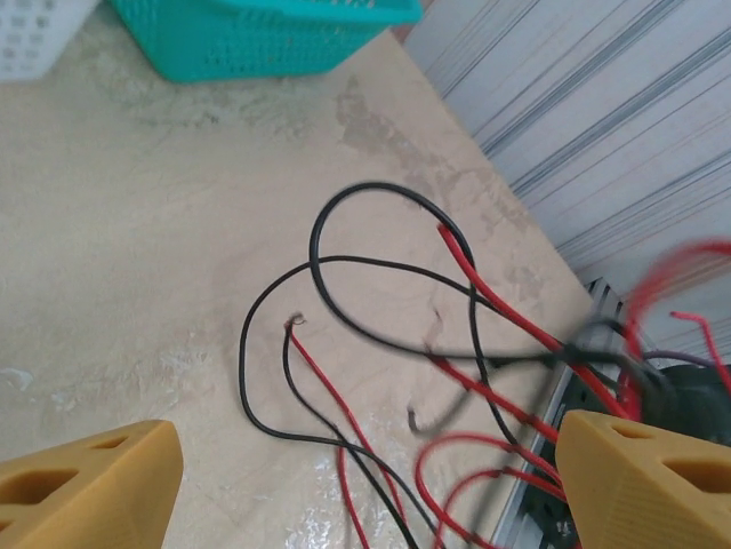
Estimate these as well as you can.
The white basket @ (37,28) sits 10 in from the gripper's fingertips.
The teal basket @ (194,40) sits 11 in from the gripper's fingertips.
